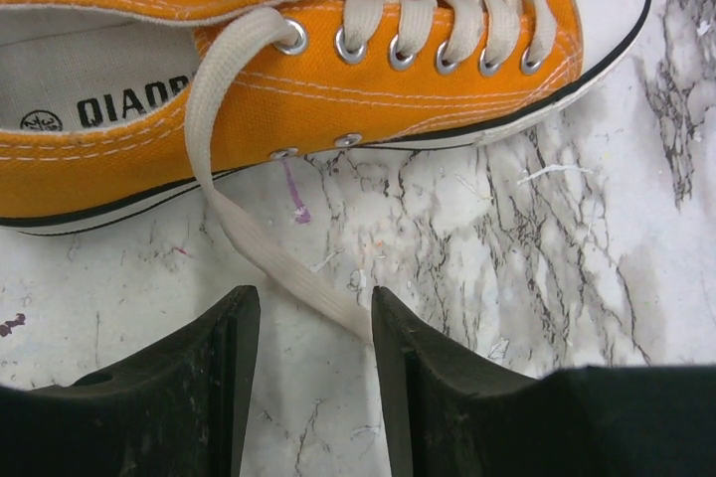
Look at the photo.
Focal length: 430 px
To approach the sole near (485, 133), should a gripper at the image's centre head left or right in the picture? Format: JSON
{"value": "right"}
If you cut the photo vertically between the white toe cap near (603, 37) and the sole near (485, 133), would the sole near (485, 133) be on the left-hand piece? Format: JSON
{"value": "yes"}
Which is horizontally closer to the left edge of the image, the orange sneaker near (79, 98) or the white toe cap near (603, 37)? Format: JSON
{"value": "the orange sneaker"}
